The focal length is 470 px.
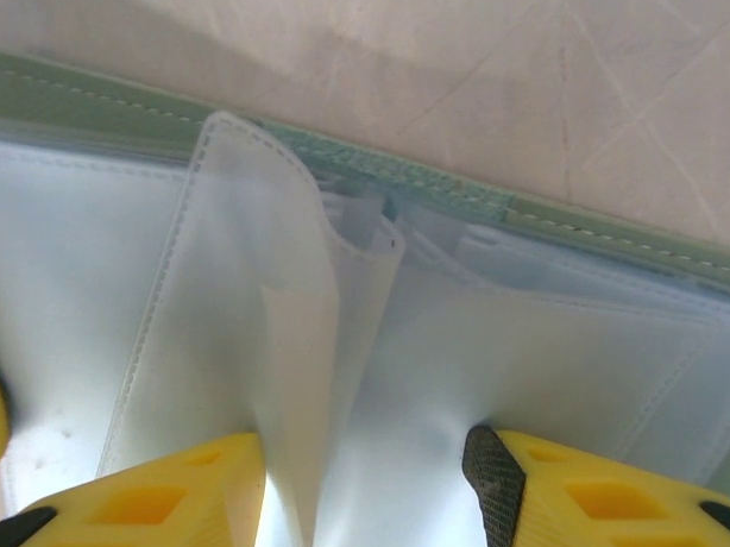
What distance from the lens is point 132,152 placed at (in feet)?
0.269

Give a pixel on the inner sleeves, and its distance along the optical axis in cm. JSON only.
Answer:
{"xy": [501, 350], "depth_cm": 8.1}

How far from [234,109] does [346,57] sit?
0.022 meters

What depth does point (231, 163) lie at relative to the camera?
7.8 cm

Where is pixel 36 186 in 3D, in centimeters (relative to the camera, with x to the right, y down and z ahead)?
(-6.1, -1.6, 8.6)

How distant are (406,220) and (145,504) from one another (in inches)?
2.33

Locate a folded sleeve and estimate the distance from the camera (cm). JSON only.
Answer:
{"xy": [287, 326], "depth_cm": 8.3}

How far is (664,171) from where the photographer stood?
70 millimetres

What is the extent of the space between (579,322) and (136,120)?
85mm

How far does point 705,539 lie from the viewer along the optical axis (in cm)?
5.4

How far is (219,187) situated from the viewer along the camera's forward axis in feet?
0.260

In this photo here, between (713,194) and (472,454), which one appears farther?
(472,454)

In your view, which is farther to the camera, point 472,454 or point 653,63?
point 472,454

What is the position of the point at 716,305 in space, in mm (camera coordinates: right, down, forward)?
(57, 5, 75)

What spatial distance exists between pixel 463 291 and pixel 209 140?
5.0 cm

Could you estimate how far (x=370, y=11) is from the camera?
0.071 m

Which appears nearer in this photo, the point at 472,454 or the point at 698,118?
the point at 698,118

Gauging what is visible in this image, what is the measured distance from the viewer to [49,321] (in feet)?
0.315

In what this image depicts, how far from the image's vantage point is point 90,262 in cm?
9.0
